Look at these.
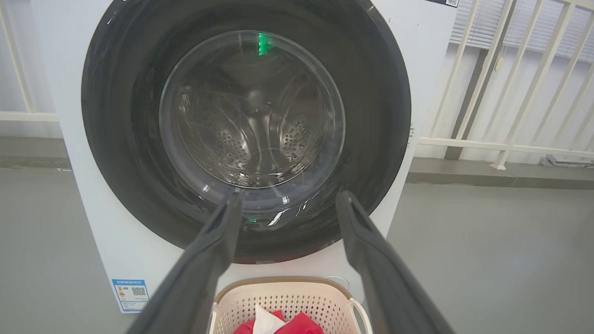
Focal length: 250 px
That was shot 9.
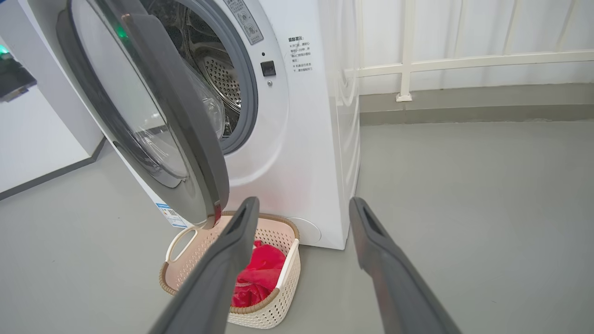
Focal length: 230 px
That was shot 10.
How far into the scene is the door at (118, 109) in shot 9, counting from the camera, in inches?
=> ~13 inches
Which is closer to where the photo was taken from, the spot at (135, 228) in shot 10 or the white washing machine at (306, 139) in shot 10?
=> the white washing machine at (306, 139) in shot 10
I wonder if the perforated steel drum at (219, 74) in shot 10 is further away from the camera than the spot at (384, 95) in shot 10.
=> nope
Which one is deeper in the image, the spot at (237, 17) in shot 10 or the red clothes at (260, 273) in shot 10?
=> the red clothes at (260, 273) in shot 10
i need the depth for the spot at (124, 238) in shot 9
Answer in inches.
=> ~17 inches
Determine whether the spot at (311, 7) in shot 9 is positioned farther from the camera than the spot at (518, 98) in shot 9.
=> nope
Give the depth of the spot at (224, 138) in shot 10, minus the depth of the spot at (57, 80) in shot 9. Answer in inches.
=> 7 inches
